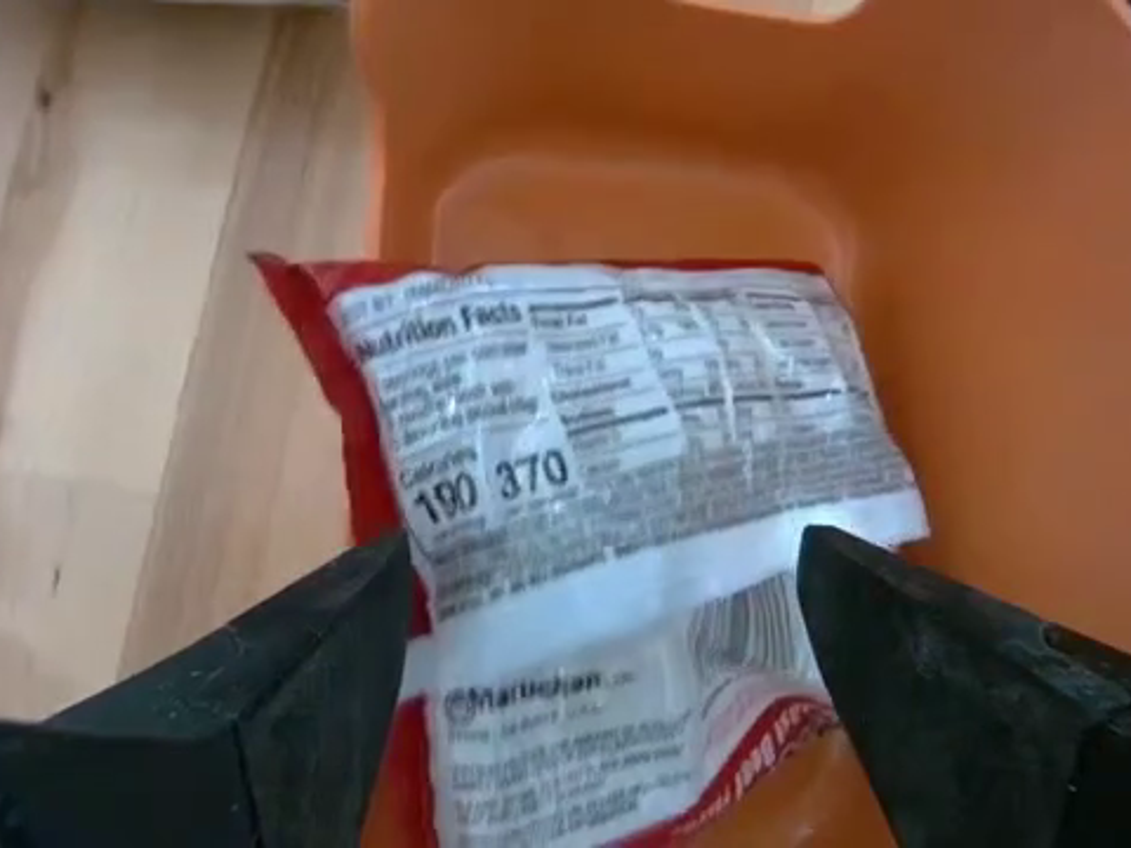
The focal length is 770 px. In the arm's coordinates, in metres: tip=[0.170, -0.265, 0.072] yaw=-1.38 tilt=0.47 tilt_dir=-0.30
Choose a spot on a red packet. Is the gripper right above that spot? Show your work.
Red packet: at (599, 481)
Spot straight below the gripper: (585, 557)
Error right in the image ≈ 0.003 m
Error up in the image ≈ 0.012 m
Image right, in the arm's axes = (cos(yaw), sin(yaw)) = (cos(-1.38), sin(-1.38)) = (0.190, -0.982)
Image up, in the arm's axes = (-sin(yaw), cos(yaw)) = (0.982, 0.190)
Move = error right × image right + error up × image up = 0.003 × (0.190, -0.982) + 0.012 × (0.982, 0.190) = (0.012, -0.001) m
New position = tip + move = (0.170, -0.265) + (0.012, -0.001) = (0.182, -0.266) m
Distance to move = √(0.012² + (-0.001)²) = 0.012 m
Lined up (within 0.02 m)? 0.012 < 0.02, so yes
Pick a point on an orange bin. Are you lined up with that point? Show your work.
Orange bin: at (1002, 307)
Spot straight below the gripper: (585, 557)
Error right in the image ≈ 0.090 m
Error up in the image ≈ 0.046 m
Image right, in the arm's axes = (cos(yaw), sin(yaw)) = (cos(-1.38), sin(-1.38)) = (0.190, -0.982)
Image up, in the arm's axes = (-sin(yaw), cos(yaw)) = (0.982, 0.190)
Move = error right × image right + error up × image up = 0.090 × (0.190, -0.982) + 0.046 × (0.982, 0.190) = (0.062, -0.080) m
New position = tip + move = (0.170, -0.265) + (0.062, -0.080) = (0.232, -0.345) m
Distance to move = √(0.062² + (-0.080)²) = 0.101 m
Lined up (within 0.02 m)? 0.101 ≥ 0.02, so no
